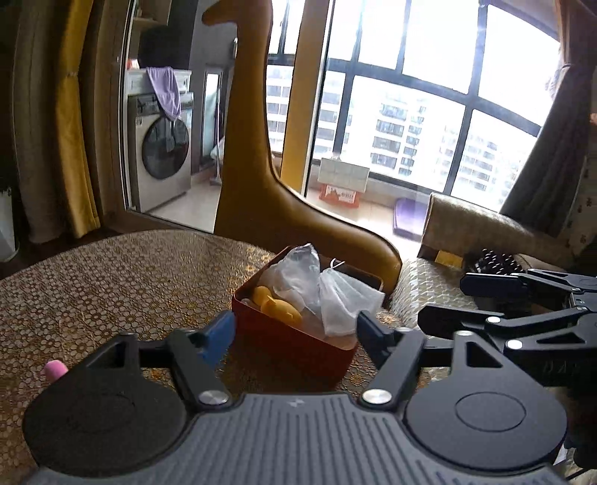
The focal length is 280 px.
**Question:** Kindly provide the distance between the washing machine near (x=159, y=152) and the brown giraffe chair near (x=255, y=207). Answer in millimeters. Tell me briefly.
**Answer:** Best guess: 1249mm.

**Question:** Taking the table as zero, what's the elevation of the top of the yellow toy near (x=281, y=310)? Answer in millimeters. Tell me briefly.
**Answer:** Its top is 66mm up.

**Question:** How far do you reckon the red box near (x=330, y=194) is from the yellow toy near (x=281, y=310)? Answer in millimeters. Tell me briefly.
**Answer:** Best guess: 2009mm.

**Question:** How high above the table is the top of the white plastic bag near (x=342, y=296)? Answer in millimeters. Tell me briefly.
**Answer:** Its top is 97mm up.

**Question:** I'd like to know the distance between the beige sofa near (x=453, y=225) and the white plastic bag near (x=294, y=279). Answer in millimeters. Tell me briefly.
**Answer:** I get 547mm.

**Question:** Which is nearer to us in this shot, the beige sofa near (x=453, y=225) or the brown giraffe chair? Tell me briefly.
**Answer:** The beige sofa is closest.

